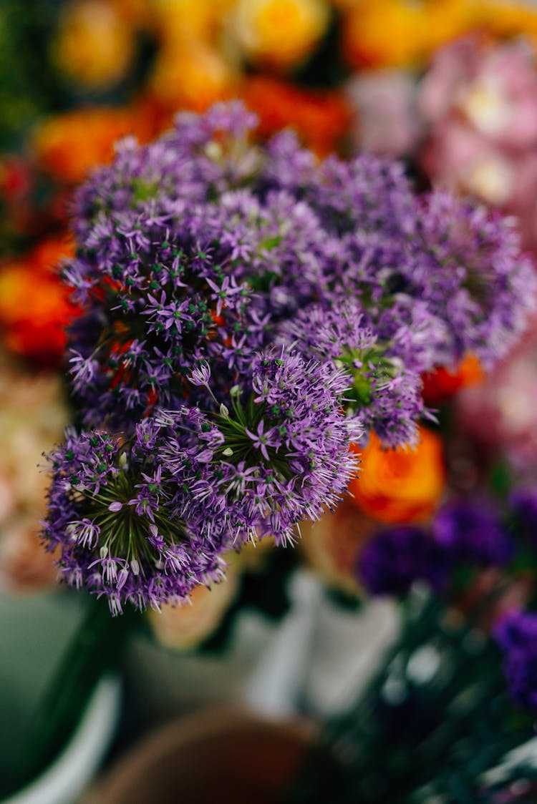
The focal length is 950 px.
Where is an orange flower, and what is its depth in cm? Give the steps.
Pixel: (84, 139)
Opposite edges: (37, 157), (146, 116)
Span in pixels = √((146 − 37)² + (157 − 116)²) = 116 px
Actual span ≈ 6.7 cm
Depth = focal length × actual span ÷ span in pixels = 950 × 6.7 ÷ 116 = 54.9 cm
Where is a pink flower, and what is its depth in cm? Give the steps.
Pixel: (385, 111)
Opposite edges: (377, 70), (392, 155)
Span in pixels = √((392 − 377)² + (155 − 70)²) = 86 px
Actual span ≈ 5.3 cm
Depth = focal length × actual span ÷ span in pixels = 950 × 5.3 ÷ 86 = 58.5 cm
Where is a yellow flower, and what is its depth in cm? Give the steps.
Pixel: (191, 77)
Opposite edges: (150, 78), (235, 76)
Span in pixels = √((235 − 150)² + (78 − 76)²) = 85 px
Actual span ≈ 5.5 cm
Depth = focal length × actual span ÷ span in pixels = 950 × 5.5 ÷ 85 = 61.5 cm
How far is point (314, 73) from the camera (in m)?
0.72
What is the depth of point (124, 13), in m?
0.73
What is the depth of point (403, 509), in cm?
48.5
